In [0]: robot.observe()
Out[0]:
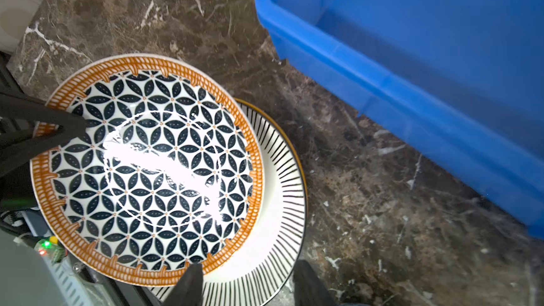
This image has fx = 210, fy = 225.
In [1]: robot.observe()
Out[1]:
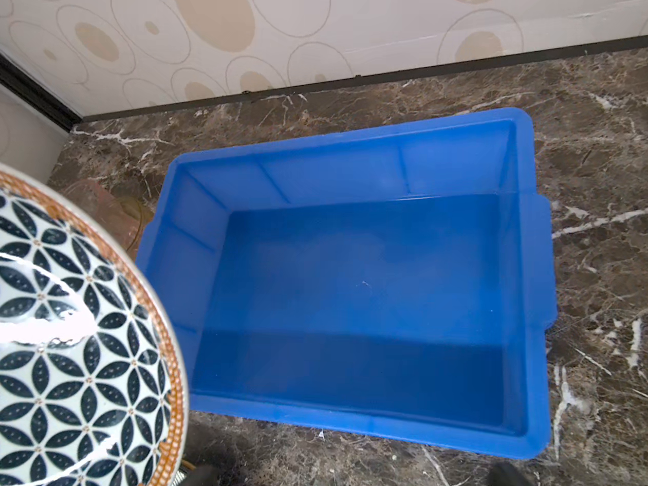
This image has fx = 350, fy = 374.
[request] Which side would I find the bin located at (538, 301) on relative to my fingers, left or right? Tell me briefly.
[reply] Hmm, right.
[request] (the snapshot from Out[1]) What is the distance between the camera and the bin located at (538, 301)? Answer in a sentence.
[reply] Its depth is about 226 millimeters.
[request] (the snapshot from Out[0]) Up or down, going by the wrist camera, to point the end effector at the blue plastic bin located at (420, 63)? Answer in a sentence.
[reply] Head up to aim at the blue plastic bin located at (420, 63).
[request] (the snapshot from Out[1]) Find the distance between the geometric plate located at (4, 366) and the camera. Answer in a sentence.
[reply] It's 170 millimeters away.
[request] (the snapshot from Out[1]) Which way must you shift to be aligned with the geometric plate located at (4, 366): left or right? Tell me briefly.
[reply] Easy: left.
